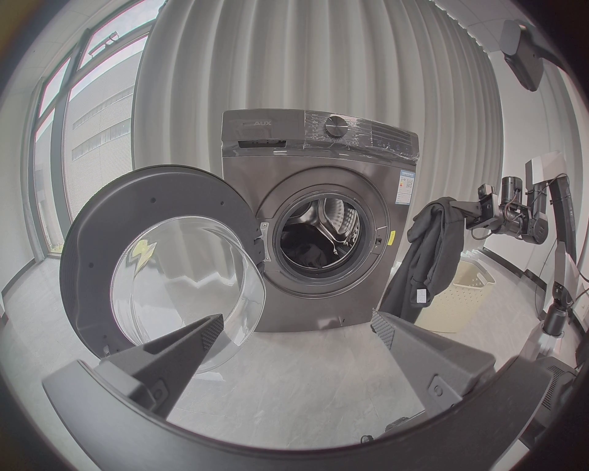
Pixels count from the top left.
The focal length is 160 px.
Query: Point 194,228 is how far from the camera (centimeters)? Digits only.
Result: 24.8
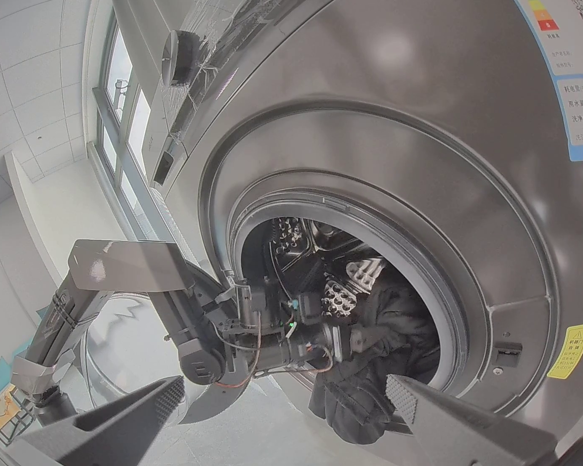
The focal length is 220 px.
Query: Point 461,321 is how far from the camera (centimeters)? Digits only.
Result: 12.5
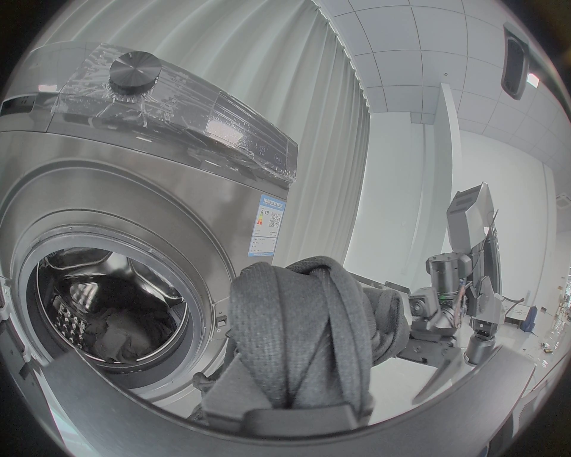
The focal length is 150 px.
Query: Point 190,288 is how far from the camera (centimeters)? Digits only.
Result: 19.4
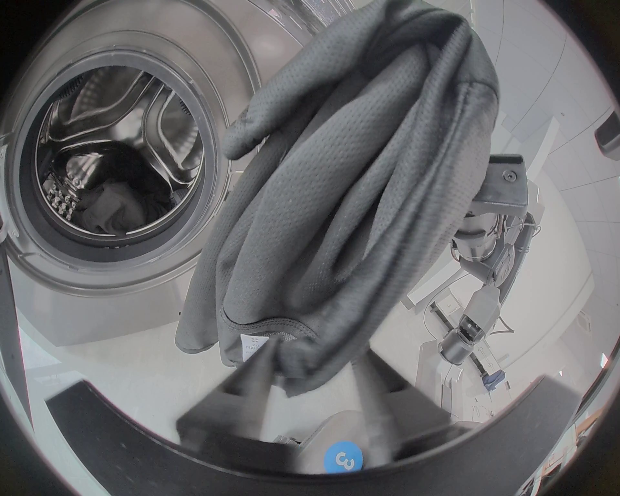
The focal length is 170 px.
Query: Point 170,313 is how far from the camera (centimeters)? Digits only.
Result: 36.5
